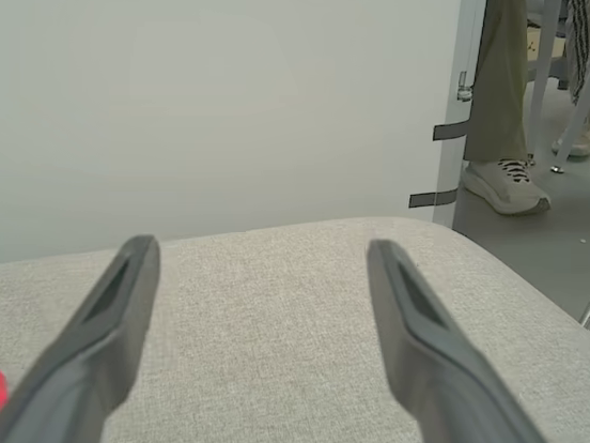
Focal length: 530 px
Would you say the spot at pixel (296,360) is behind the spot at pixel (385,275), depth-wise, from the camera's view? Answer yes or no.
Yes
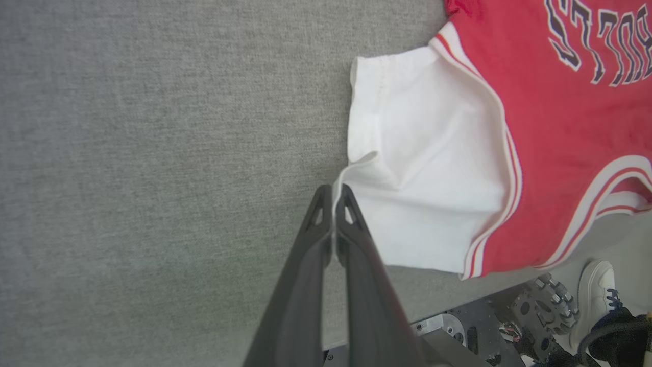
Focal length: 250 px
Would you say the spot at pixel (161,334) is behind the garment at pixel (535,127), depth-wise, from the camera's view? Answer yes or no.
No
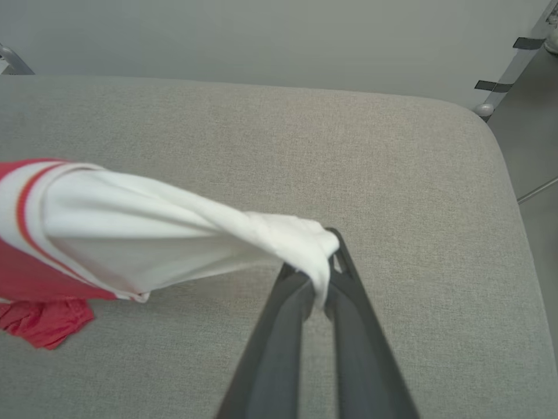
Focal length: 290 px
Would you say the spot at pixel (147,348) is behind the spot at pixel (83,154), depth-wise, from the camera's view? Answer yes or no.
No
